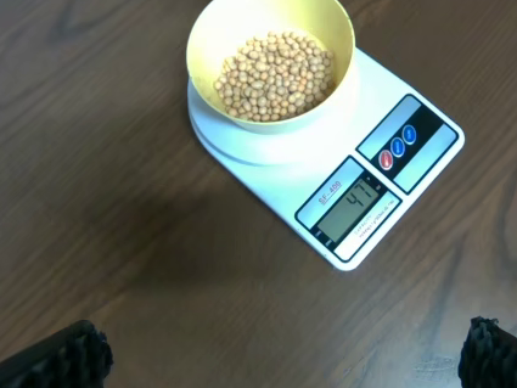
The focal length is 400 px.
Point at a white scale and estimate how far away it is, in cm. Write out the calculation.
Pixel: (340, 173)
Edges: (256, 194), (374, 61)
Apparent span = sqrt((374 - 256)^2 + (194 - 61)^2) = 178 px
Real span ≈ 15.1 cm
Depth = focal length * real span / apparent span = 400 * 15.1 / 178 = 33.9 cm
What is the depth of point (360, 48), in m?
0.366
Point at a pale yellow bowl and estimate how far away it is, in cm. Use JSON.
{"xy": [251, 12], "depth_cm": 30.9}
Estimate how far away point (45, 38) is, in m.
0.403
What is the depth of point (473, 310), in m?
0.298
